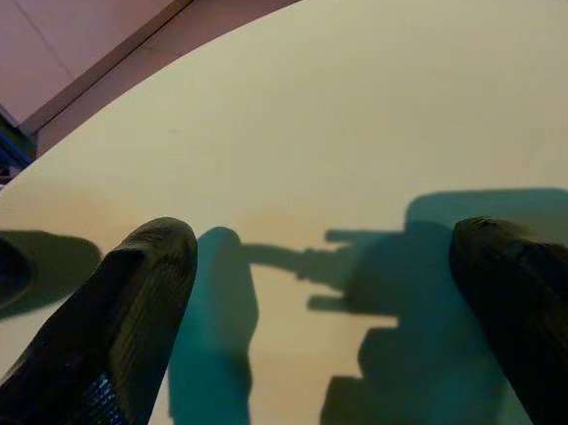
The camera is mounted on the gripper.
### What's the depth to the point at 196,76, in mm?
151

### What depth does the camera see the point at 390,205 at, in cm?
11.4

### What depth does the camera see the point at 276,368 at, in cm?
9.8

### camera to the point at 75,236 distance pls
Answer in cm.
12.5

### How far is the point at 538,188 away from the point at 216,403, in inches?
4.0

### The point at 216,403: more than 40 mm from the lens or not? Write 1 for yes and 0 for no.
1

